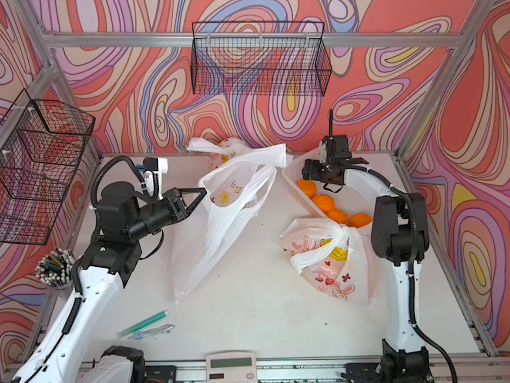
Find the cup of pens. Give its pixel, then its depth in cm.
(52, 265), 77.1 cm
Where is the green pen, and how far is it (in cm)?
(122, 332), 81.2 cm
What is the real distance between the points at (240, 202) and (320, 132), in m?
0.692
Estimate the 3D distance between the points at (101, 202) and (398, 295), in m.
0.599
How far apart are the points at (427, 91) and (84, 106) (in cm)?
115.4
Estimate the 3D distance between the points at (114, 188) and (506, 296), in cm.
95.9
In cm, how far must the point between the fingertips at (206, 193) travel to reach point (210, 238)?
9.9
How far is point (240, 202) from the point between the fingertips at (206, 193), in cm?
10.7
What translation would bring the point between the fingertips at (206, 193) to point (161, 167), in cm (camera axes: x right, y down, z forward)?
-9.0, -5.4, -4.7
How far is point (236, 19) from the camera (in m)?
0.897
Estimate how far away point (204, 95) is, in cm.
107.9
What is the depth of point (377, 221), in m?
0.655
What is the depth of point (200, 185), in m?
0.711
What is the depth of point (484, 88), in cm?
85.1
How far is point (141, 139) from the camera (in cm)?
121.6
